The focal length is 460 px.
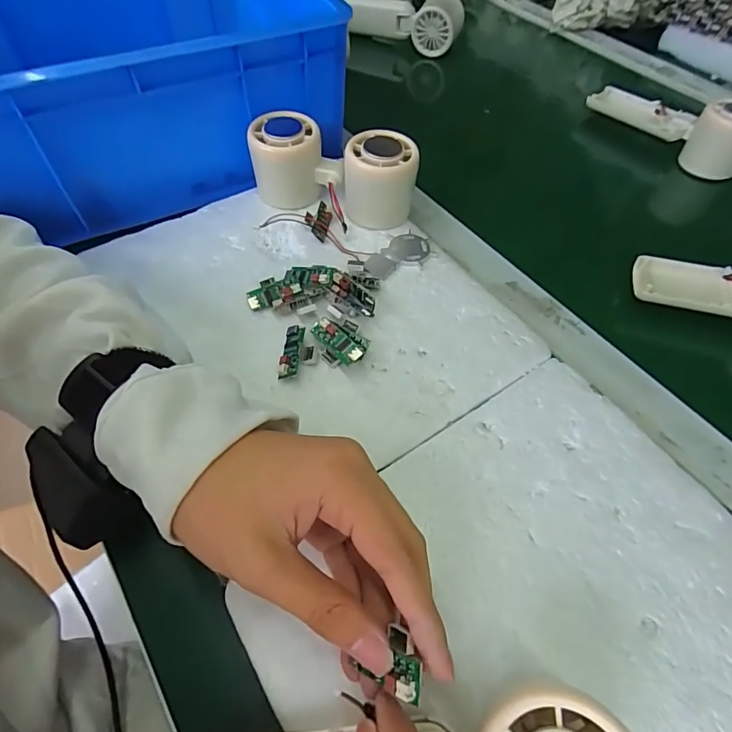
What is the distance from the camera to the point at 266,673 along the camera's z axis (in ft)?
0.689

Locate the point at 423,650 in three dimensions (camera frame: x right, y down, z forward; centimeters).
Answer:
(2.2, 10.9, 17.4)

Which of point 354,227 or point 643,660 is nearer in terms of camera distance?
point 643,660

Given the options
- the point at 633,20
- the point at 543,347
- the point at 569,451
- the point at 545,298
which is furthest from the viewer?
the point at 633,20

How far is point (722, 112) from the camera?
42.5 centimetres

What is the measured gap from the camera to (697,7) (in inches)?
21.99

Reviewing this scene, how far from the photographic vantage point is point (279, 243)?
0.369 m

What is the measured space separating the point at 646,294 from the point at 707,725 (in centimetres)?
25.6

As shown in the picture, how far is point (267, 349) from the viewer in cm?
30.1

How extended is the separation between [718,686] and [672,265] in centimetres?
27.7

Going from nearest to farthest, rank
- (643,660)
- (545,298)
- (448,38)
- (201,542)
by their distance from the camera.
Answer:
(201,542)
(643,660)
(545,298)
(448,38)

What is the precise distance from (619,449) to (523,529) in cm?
8.0

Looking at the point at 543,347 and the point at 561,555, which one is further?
the point at 543,347

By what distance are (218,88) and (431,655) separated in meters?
0.380

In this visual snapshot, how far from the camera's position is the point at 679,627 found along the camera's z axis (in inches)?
8.66

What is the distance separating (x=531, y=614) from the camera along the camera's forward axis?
0.222 meters

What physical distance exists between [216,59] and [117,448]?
0.270m

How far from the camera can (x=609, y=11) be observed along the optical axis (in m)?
0.607

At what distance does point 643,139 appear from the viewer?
0.477 meters

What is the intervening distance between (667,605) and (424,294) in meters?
0.229

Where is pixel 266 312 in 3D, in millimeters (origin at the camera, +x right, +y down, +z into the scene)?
(-69, -38, 319)

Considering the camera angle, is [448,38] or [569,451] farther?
[448,38]

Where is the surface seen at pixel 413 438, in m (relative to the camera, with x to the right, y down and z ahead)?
(0.029, 0.044, 0.274)
